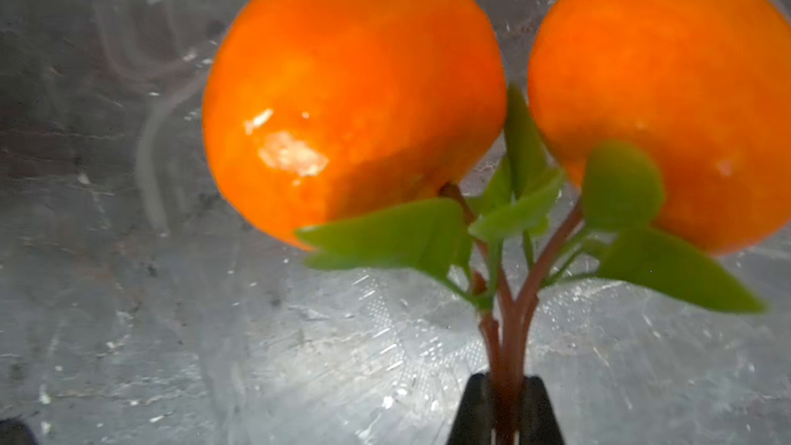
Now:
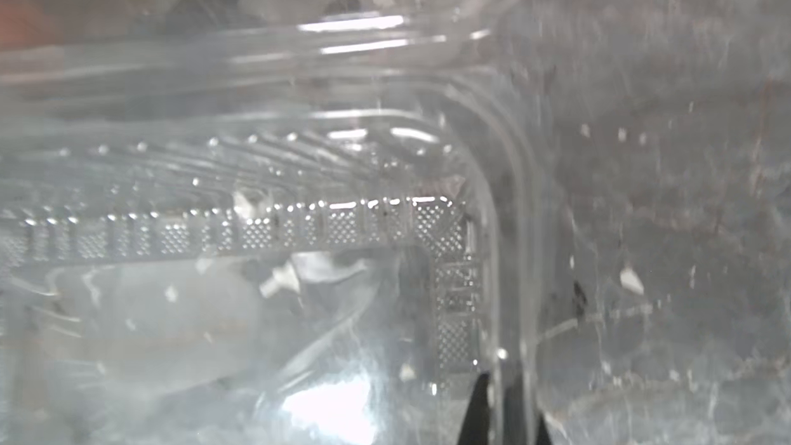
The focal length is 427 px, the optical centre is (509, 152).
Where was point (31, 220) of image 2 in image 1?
hidden
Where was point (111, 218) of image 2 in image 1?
hidden
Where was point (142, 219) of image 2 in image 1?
hidden
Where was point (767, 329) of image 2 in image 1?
out of view
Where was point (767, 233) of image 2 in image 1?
out of view
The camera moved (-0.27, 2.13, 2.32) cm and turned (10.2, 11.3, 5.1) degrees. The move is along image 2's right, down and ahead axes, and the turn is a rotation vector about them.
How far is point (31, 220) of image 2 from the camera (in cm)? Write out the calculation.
Same point in image 1: hidden, so can't triangulate
Estimated depth ≈ 12.3 cm
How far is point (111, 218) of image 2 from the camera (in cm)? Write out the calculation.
Same point in image 1: hidden, so can't triangulate
Estimated depth ≈ 12.6 cm
